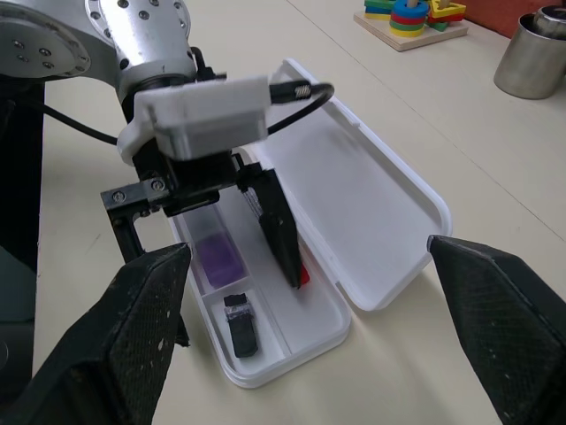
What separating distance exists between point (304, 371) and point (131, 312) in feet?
0.590

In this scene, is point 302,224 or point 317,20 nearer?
point 302,224

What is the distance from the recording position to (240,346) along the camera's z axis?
8.60 inches

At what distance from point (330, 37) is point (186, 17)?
37.4cm

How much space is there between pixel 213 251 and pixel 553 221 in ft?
0.954

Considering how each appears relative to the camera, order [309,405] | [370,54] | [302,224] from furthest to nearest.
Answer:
[370,54], [302,224], [309,405]

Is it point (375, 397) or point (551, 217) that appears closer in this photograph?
point (375, 397)

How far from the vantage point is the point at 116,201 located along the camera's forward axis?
17.4 cm

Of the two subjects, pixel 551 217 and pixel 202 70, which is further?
pixel 551 217

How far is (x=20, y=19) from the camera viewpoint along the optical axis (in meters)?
0.177

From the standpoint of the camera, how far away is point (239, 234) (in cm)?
28.0

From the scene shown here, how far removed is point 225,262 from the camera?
0.263m

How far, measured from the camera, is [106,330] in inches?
2.35

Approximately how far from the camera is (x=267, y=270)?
0.855 ft

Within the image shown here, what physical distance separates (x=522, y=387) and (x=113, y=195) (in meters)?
0.175

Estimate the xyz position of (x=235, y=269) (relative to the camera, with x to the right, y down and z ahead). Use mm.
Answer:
(-33, 41, 260)

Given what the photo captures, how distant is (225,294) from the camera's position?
0.812 feet

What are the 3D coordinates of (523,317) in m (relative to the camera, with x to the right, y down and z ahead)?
(0.045, 0.019, 0.064)

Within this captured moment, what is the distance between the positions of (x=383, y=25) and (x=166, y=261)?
1.828ft

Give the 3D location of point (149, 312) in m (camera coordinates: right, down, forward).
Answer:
(-0.027, 0.020, 0.072)

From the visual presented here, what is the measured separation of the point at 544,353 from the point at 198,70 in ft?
0.680

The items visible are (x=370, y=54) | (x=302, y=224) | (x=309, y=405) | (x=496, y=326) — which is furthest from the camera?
(x=370, y=54)

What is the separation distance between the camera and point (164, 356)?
8.0 centimetres
